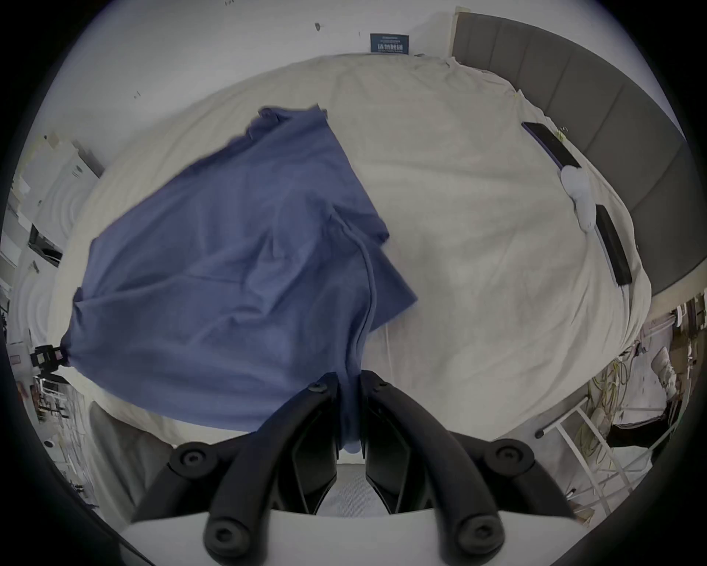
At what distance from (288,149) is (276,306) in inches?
7.55

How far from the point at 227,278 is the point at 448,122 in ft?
1.209

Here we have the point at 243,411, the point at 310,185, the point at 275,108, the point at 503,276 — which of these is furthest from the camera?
the point at 275,108

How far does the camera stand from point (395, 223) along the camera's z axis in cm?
18.5

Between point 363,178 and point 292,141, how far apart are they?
0.374 ft

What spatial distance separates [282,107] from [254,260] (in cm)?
33.0

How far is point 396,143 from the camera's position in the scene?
0.736ft

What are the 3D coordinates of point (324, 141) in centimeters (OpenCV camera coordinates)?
(-3.6, -17.5, 21.9)

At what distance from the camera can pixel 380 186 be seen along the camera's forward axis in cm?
20.0

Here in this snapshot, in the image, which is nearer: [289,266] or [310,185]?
[289,266]

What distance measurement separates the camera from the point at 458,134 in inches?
9.08

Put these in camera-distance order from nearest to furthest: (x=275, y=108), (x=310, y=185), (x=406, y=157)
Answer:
(x=310, y=185), (x=406, y=157), (x=275, y=108)

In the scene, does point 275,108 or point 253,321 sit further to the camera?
point 275,108

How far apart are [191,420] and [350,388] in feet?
0.598

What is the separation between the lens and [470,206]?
7.38 inches

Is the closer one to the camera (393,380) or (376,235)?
(393,380)

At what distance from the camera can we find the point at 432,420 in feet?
0.198

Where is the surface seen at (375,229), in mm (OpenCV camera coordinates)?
(19, -47, 178)

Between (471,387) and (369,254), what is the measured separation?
0.135 m

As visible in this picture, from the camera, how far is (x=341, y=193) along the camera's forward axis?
0.190m

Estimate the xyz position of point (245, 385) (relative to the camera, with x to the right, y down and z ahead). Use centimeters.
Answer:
(-8.9, 8.4, 14.5)

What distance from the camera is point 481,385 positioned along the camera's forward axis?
13.5cm

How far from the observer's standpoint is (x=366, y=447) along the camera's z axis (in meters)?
0.078
